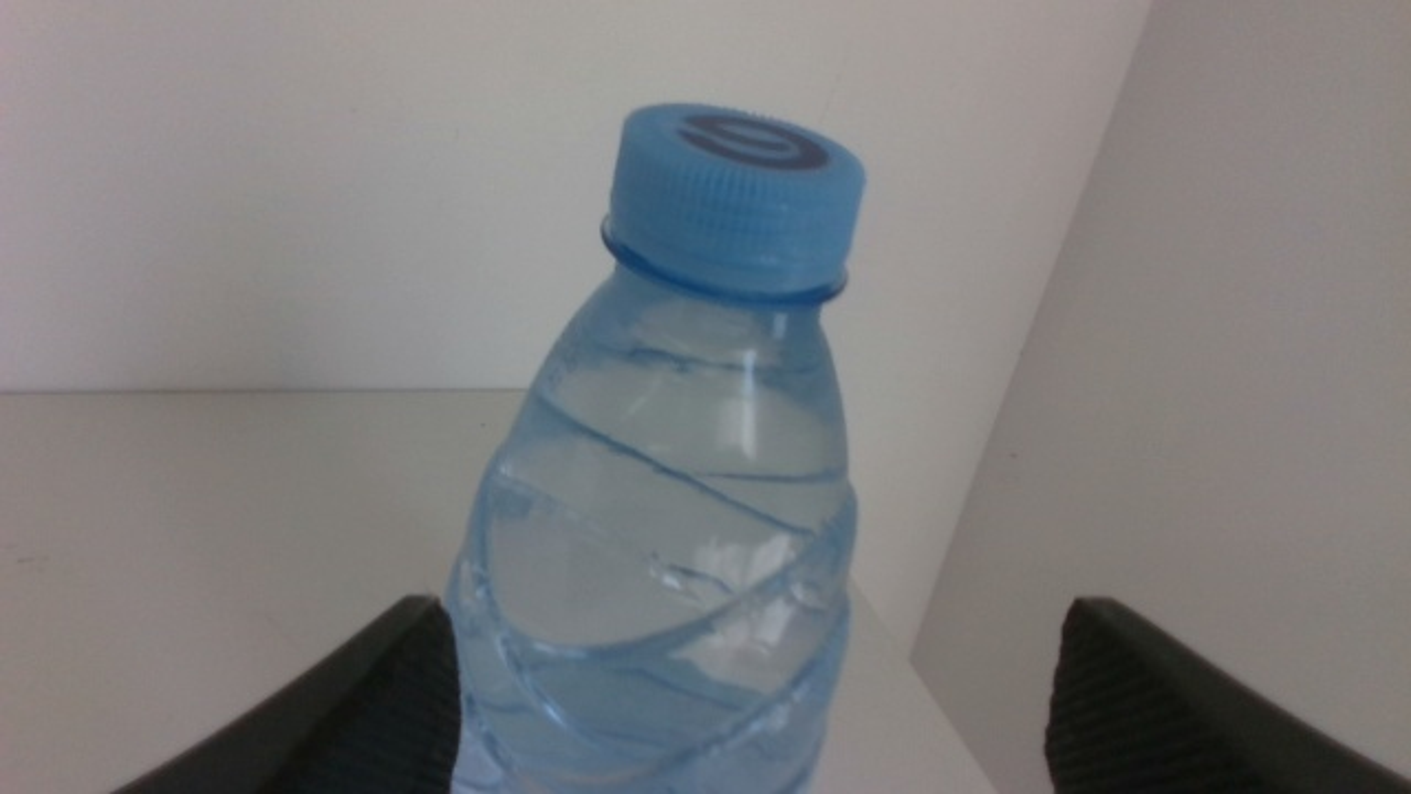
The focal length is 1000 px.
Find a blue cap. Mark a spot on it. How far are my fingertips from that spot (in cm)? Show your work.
Where the fingertips would meet: pixel (761, 662), depth ≈ 11.9 cm
Blue cap: pixel (737, 188), depth ≈ 34.8 cm
Ahead = object depth - fingertip depth = 34.8 - 11.9 = 22.9 cm
Right of the fingertips ≈ 0.4 cm
Down from the fingertips ≈ -10.4 cm
Straight-line distance = sqrt(ahead^2 + right^2 + down^2) = sqrt(22.9^2 + 0.4^2 + (-10.4)^2) = 25.2 cm
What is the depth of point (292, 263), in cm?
32.1
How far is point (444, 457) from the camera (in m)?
0.336
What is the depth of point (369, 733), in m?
0.091
